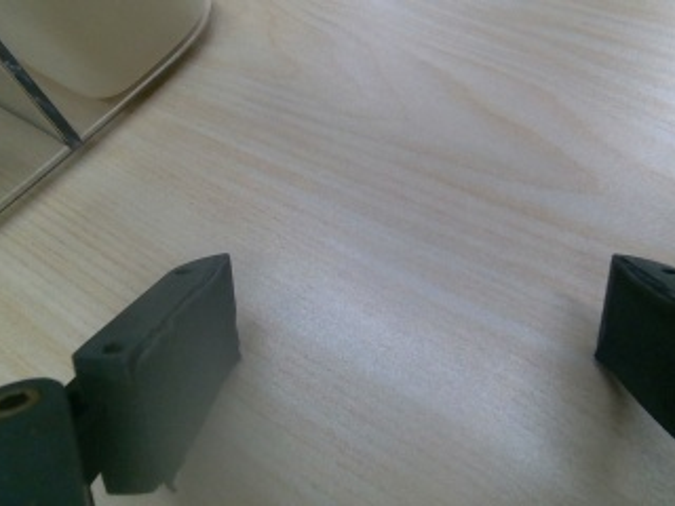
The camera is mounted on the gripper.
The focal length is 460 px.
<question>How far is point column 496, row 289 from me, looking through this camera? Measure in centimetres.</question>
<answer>About 12.6 cm.</answer>
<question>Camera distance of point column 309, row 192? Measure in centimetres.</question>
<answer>15.2 cm or so.</answer>
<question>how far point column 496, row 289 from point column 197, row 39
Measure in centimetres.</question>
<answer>It's about 16.1 cm.</answer>
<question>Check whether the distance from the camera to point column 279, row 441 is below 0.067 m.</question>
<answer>No</answer>
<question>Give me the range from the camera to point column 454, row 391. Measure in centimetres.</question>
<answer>It's about 11.6 cm away.</answer>
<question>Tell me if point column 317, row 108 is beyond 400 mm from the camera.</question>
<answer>No</answer>
